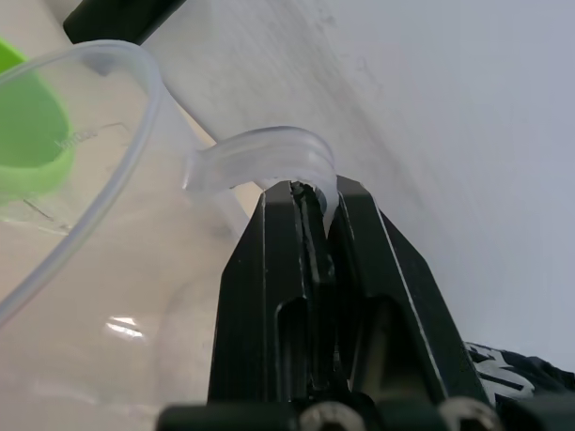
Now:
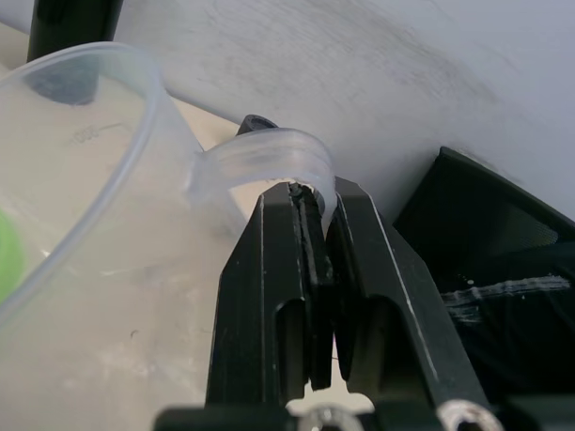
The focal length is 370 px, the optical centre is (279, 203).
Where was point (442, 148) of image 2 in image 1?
hidden
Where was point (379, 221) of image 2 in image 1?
on the gripper
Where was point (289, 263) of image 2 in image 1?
on the gripper
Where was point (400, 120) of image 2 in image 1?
hidden
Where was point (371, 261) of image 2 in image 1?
on the gripper
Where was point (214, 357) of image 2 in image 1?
on the gripper
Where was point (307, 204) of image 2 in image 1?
on the gripper
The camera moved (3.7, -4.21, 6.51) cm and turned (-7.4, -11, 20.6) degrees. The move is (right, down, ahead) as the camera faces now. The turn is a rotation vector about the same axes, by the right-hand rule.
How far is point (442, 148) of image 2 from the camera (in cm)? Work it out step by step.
Same point in image 1: hidden, so can't triangulate
Estimated depth ≈ 74.1 cm
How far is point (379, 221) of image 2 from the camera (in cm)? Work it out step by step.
Same point in image 1: it moves with the camera, so can't triangulate
Estimated depth ≈ 7.0 cm
